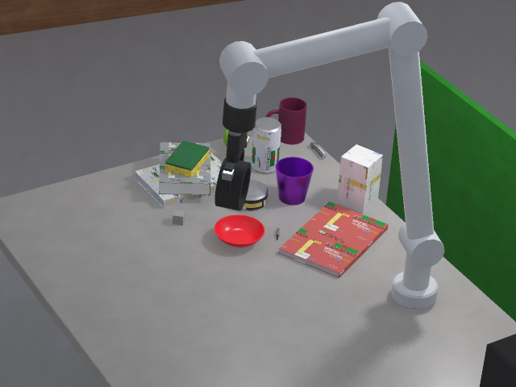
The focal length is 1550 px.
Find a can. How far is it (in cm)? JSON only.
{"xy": [266, 145], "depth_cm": 364.5}
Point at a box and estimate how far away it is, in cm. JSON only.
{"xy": [359, 178], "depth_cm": 353.3}
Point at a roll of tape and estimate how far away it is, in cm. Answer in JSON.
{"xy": [236, 187], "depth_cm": 298.4}
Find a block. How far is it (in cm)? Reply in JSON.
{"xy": [178, 217], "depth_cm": 348.9}
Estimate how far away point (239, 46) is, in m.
2.879
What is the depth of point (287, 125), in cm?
377.9
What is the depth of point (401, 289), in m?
3.291
